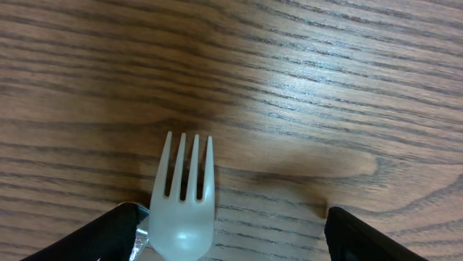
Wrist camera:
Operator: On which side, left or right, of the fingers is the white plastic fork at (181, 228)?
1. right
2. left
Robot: 2.
